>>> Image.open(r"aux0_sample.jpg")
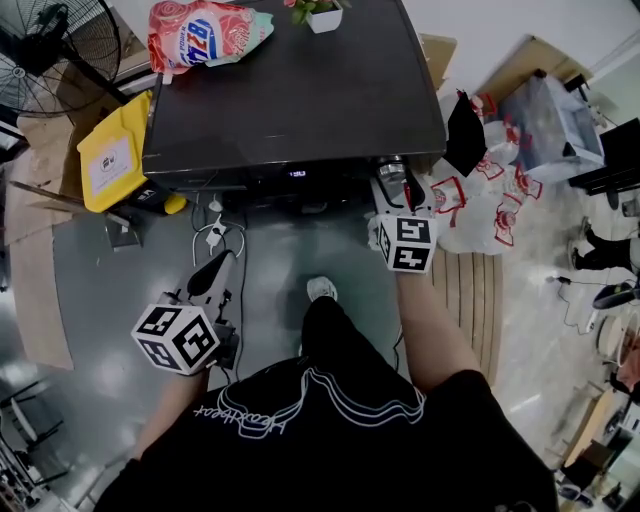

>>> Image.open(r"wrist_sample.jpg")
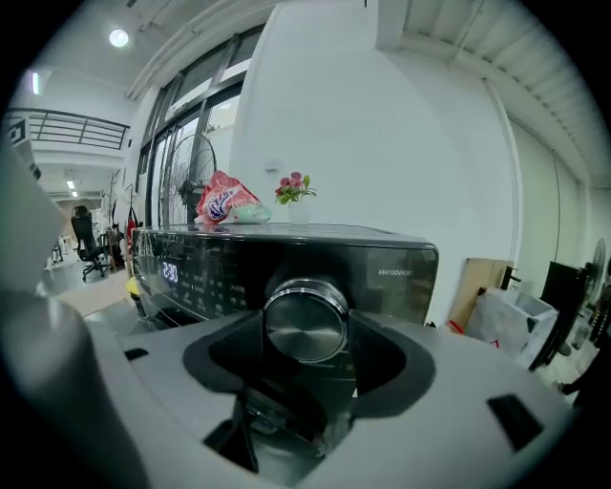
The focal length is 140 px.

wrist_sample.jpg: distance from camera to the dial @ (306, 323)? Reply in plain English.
Depth: 0.091 meters.
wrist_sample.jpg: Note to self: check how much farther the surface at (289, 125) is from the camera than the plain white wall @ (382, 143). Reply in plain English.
Something like 0.126 meters.
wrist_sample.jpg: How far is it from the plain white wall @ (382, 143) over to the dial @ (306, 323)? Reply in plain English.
About 1.011 meters apart.
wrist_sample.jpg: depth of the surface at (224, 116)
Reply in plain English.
1.317 meters from the camera.
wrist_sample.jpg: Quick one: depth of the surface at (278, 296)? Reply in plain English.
Approximately 0.094 meters.
